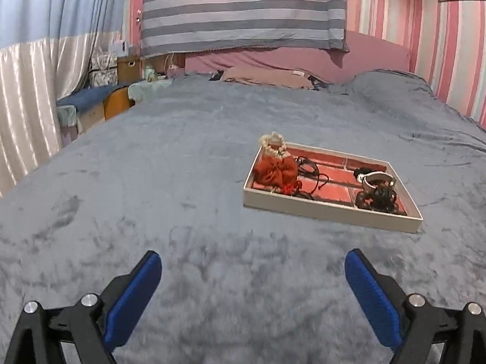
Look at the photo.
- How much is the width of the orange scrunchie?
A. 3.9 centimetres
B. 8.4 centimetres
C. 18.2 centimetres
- B. 8.4 centimetres
